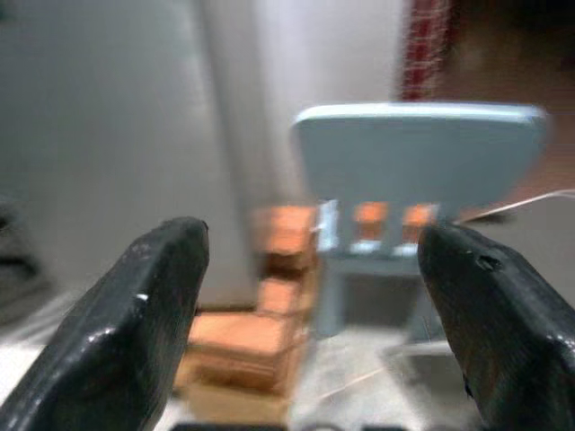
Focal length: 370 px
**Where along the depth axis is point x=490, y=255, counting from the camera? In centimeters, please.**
It's about 7.4 centimeters away.

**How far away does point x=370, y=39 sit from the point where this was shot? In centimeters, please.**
Around 84.0 centimeters.

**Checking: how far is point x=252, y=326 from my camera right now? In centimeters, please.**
Depth: 83.8 centimeters.

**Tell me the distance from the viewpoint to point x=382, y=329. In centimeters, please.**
Looks like 101.1 centimeters.

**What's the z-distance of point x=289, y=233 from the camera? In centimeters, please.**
That's 95.7 centimeters.

